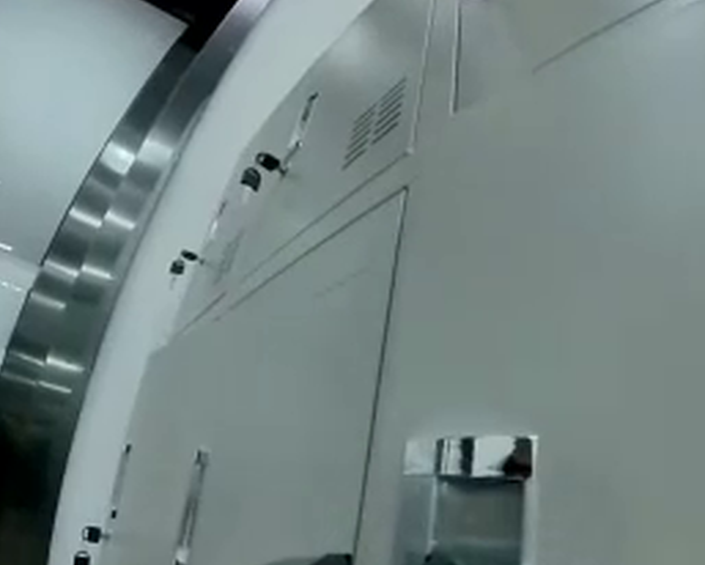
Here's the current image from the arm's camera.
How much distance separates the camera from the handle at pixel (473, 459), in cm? 11.5 cm
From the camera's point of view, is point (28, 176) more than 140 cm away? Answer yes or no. no
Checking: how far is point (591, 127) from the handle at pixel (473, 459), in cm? 13.0 cm
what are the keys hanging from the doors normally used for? they're used to lock and unlock the doors.
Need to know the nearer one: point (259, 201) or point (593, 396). point (593, 396)
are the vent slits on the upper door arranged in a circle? no, they're straight parallel slits set side by side in two groups.
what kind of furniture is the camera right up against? pale grey lockers or cabinets
